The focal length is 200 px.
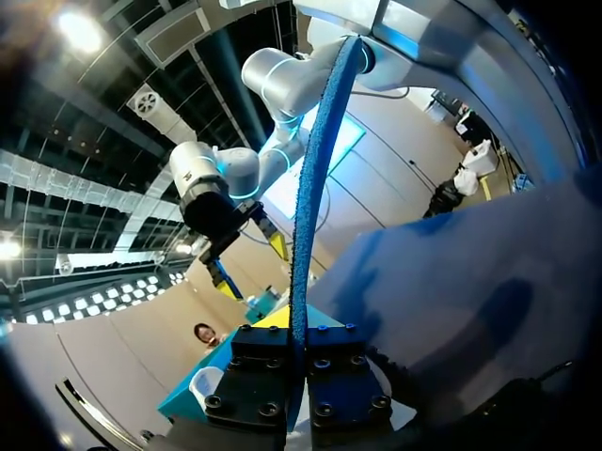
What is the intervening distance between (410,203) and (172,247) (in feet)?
24.655

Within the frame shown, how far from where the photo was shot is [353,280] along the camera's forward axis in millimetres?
561

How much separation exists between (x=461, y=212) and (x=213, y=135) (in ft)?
20.458

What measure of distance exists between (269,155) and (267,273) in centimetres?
192.9

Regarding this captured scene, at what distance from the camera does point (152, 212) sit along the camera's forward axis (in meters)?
4.989

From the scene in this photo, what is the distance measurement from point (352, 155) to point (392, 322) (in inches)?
85.08

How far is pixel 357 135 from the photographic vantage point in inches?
57.09

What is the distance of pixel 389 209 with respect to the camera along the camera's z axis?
208.7cm

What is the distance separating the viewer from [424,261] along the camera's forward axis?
1.014 feet

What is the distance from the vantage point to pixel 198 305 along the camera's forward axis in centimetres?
241.3

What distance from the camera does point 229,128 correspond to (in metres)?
5.246

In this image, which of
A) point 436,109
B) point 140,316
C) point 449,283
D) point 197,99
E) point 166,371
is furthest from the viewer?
point 197,99

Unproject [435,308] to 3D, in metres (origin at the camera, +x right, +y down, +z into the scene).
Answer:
(0.178, 0.103, 0.201)

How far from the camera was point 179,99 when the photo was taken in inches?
131.24

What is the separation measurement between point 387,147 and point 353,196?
77.0cm

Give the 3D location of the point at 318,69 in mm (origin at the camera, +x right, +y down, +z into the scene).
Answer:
(39, -321, 300)

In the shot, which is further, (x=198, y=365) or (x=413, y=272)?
(x=198, y=365)

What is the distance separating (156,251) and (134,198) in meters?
2.591

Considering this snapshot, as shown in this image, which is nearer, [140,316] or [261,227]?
[261,227]

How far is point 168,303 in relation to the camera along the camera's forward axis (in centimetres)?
208.5

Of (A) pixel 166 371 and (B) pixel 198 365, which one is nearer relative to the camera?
(B) pixel 198 365

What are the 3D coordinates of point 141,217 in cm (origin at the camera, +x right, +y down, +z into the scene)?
(-479.5, -39.4, 466.1)

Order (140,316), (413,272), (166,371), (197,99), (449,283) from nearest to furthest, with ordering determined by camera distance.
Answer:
(449,283) < (413,272) < (166,371) < (140,316) < (197,99)
